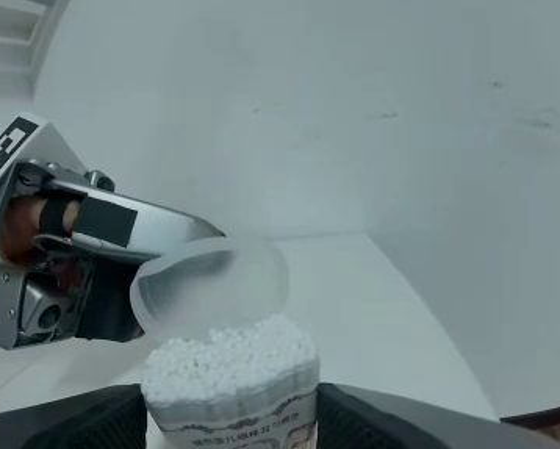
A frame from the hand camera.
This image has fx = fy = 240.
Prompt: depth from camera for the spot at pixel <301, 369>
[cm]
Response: 7.0 centimetres

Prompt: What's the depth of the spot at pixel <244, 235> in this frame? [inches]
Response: 24.2 inches

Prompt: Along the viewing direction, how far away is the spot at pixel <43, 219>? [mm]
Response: 90 millimetres

